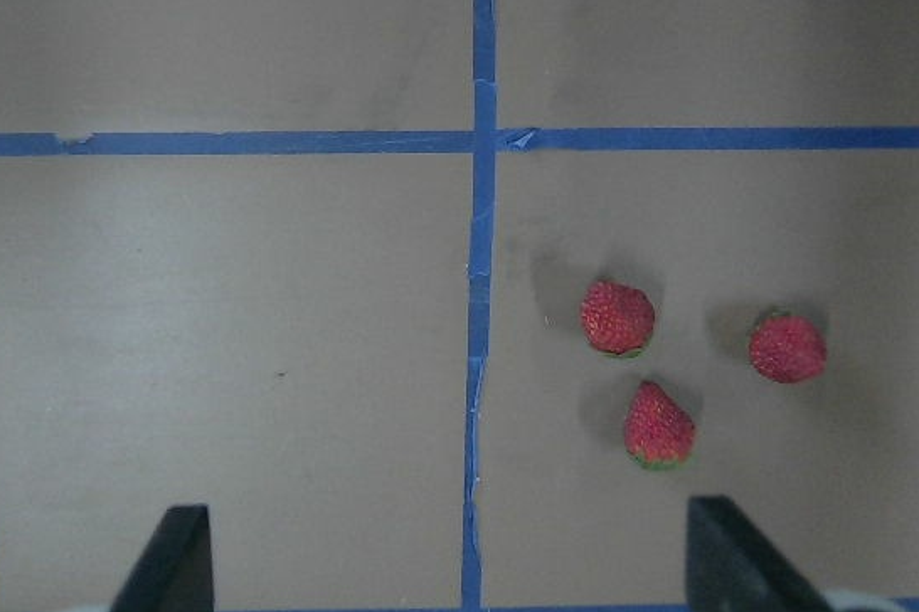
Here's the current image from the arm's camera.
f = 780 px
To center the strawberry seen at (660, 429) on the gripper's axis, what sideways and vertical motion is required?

right 110 mm; down 48 mm

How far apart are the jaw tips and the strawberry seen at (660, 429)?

~223 mm

